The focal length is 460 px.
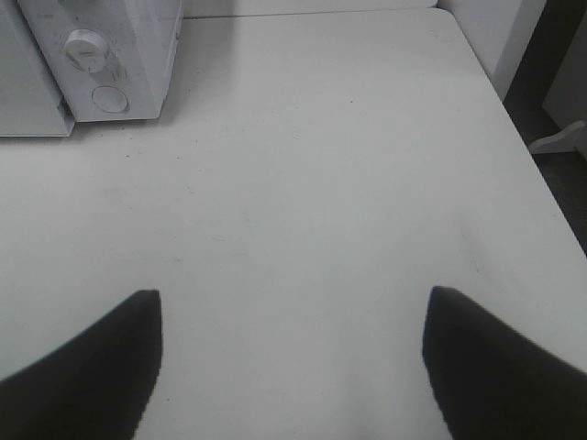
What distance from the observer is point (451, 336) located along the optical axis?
0.104 meters

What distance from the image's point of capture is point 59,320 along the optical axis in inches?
14.96

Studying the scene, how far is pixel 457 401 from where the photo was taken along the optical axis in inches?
4.05

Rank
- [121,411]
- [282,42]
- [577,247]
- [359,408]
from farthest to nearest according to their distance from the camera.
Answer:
[282,42] > [577,247] > [359,408] > [121,411]

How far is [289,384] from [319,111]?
0.317 m

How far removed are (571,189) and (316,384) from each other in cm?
126.2

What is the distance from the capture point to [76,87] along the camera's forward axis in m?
0.477

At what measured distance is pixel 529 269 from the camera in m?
0.401

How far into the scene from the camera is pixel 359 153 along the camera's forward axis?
497 millimetres

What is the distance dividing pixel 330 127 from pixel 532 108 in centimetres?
122.9

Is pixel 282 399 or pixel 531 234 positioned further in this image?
pixel 531 234

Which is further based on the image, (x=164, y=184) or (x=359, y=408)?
(x=164, y=184)

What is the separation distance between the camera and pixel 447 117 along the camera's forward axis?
0.532 metres

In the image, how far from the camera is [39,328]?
1.233 feet

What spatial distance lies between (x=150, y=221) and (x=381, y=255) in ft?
0.724

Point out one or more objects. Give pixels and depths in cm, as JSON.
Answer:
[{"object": "table", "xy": [321, 183], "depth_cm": 46.9}]

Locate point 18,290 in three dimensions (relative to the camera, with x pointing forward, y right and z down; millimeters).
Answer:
(399, -237, 76)

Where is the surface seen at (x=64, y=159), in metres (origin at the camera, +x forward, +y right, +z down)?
(0.500, -0.248, -0.047)
